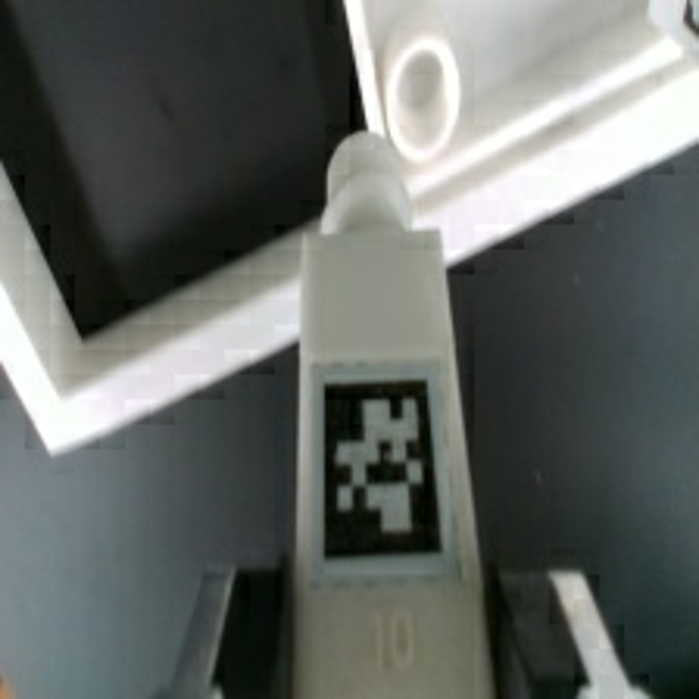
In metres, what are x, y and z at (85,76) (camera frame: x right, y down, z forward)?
(-0.130, -0.073, 0.239)

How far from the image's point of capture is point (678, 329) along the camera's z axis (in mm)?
306

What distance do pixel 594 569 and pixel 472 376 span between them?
0.161m

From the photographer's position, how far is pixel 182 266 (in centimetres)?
27.8

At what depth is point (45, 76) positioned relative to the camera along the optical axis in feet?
0.782

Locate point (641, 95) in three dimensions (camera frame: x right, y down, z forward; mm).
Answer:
(129, -63, 223)

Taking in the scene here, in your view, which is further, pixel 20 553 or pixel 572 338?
pixel 20 553

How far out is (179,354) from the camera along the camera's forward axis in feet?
0.855

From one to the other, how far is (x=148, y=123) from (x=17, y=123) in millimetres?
65

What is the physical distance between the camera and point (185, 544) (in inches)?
14.13

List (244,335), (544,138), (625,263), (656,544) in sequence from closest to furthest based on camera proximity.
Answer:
1. (544,138)
2. (244,335)
3. (625,263)
4. (656,544)

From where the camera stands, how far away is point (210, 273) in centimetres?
27.8

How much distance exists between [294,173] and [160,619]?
9.70 inches

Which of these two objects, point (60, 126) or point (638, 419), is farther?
point (638, 419)

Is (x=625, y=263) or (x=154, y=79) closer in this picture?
(x=154, y=79)

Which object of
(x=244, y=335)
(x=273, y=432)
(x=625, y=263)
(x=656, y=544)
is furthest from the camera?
(x=656, y=544)

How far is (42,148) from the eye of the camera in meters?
0.251

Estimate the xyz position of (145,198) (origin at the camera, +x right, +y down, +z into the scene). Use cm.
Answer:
(-11.1, -4.4, 26.2)

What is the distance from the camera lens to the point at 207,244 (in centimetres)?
27.4

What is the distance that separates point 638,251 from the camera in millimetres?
285

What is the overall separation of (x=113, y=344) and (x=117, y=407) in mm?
20

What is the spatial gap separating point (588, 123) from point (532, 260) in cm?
6.5

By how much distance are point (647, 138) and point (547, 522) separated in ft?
0.612
